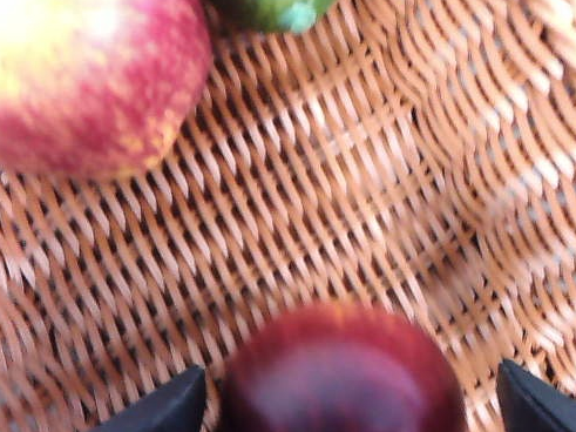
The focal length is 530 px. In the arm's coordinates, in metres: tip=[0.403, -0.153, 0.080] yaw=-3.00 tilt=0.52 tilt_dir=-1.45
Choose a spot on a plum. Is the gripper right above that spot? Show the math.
Plum: at (336, 420)
Where the gripper would land: (357, 377)
Error right in the picture: about -0.005 m
Error up in the picture: about -0.007 m
Picture right, in the arm's axes = (cos(yaw), sin(yaw)) = (cos(-3.00), sin(-3.00)) = (-0.990, -0.141)
Picture up, in the arm's axes = (-sin(yaw), cos(yaw)) = (0.141, -0.990)
Move = error right * picture right + error up * picture up = -0.005 * (-0.990, -0.141) + (-0.007) * (0.141, -0.990) = (0.004, 0.008) m
Goal = tip + move = (0.403, -0.153) + (0.004, 0.008) = (0.407, -0.145) m
Distance to move = sqrt(0.004^2 + 0.008^2) = 0.009 m
Lined up (within 0.02 m)? 0.009 < 0.02, so yes
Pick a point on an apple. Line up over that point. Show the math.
Apple: at (81, 67)
Where the gripper would land: (357, 377)
Error right in the picture: about -0.056 m
Error up in the picture: about 0.063 m
Picture right, in the arm's axes = (cos(yaw), sin(yaw)) = (cos(-3.00), sin(-3.00)) = (-0.990, -0.141)
Picture up, in the arm's axes = (-sin(yaw), cos(yaw)) = (0.141, -0.990)
Move = error right * picture right + error up * picture up = -0.056 * (-0.990, -0.141) + 0.063 * (0.141, -0.990) = (0.064, -0.054) m
Goal = tip + move = (0.403, -0.153) + (0.064, -0.054) = (0.467, -0.207) m
Distance to move = sqrt(0.064^2 + (-0.054)^2) = 0.084 m
Lined up to begin with (within 0.02 m)? 0.084 >= 0.02, so no
